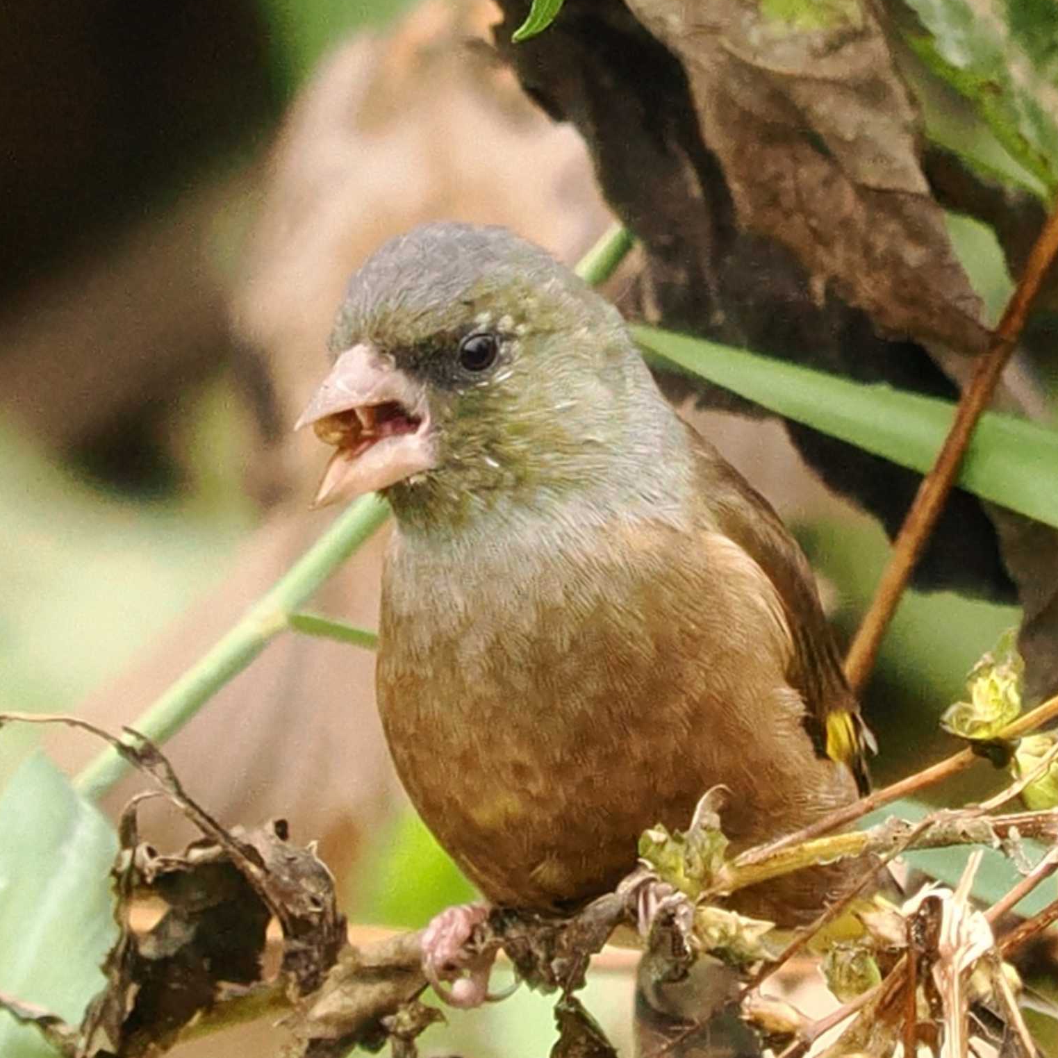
please estimate depth for the brown twig located at (920, 777) Answer: 21.0 cm
Guess how far the bird is from the lens. Answer: 25.0 cm
From where this photo was taken, how far away is the surface at (886, 82)? Answer: 28.9 cm
How far do you reckon the brown twig located at (920, 777) is from the bird located at (570, 588)? Answer: 5.3 cm
From where this photo was taken, how far away is the surface at (348, 568)? Answer: 32.8 cm
Compute the norm of the vector from the surface at (348, 568) to the surface at (457, 620). Answer: 7.7 cm
